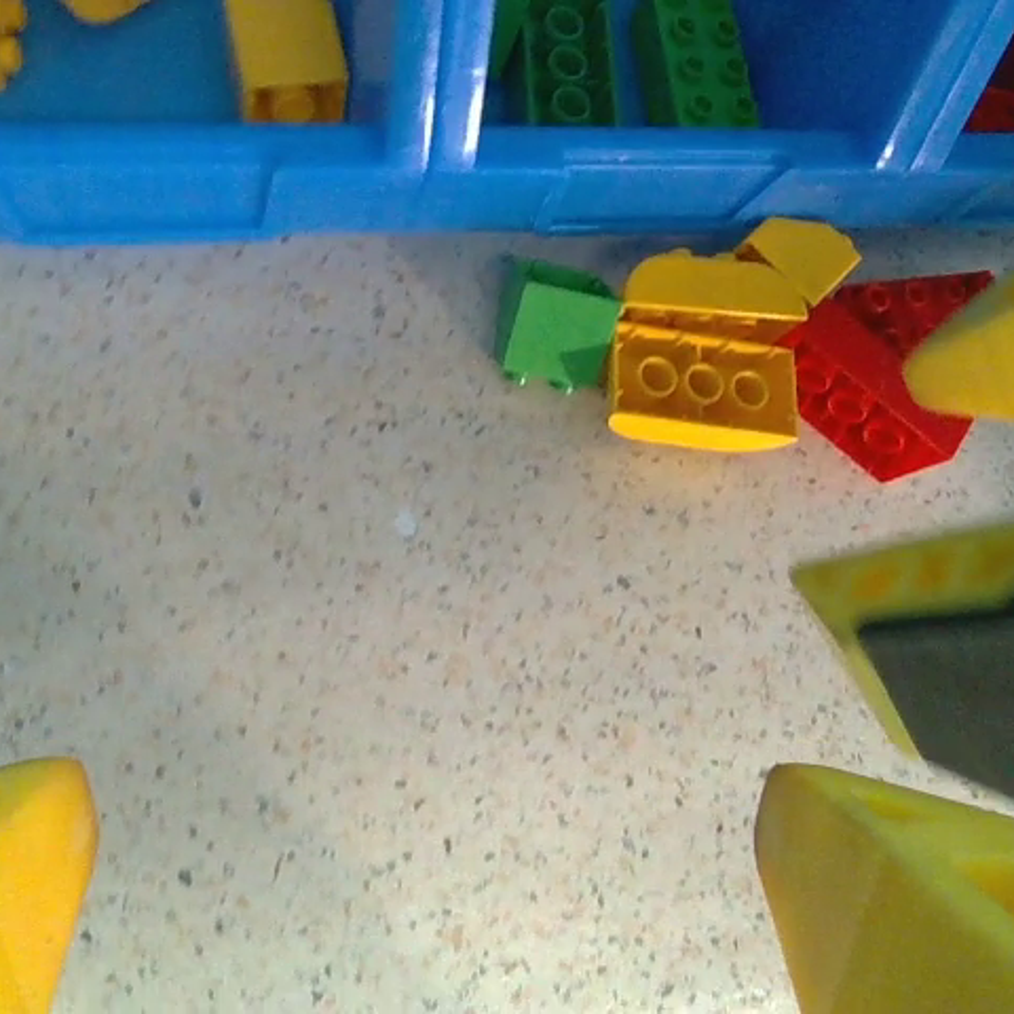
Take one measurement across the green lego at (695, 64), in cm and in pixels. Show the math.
Physical size ≈ 3.5 cm
Opposite edges: (641, 74), (741, 56)
Size in the image = √((741 - 641)² + (74 - 56)²) = 102 px
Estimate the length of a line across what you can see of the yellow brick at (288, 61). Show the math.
Physical size ≈ 3.3 cm
Opposite edges: (235, 61), (345, 61)
Size in the image = 345 - 235 = 110 px
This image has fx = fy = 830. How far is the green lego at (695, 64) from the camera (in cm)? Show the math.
Distance from the camera = focal length × physical size / size in the image = 830 × 3.5 / 102 = 28.5 cm
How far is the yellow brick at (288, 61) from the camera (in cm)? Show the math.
Distance from the camera = focal length × physical size / size in the image = 830 × 3.3 / 110 = 24.9 cm
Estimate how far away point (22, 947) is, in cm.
7.9
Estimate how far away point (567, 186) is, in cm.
23.6
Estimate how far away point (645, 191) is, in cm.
24.8
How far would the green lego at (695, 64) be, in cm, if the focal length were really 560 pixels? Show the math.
Distance from the camera = focal length × physical size / size in the image = 560 × 3.5 / 102 = 19.2 cm
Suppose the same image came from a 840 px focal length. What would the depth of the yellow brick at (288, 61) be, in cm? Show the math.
Distance from the camera = focal length × physical size / size in the image = 840 × 3.3 / 110 = 25.2 cm
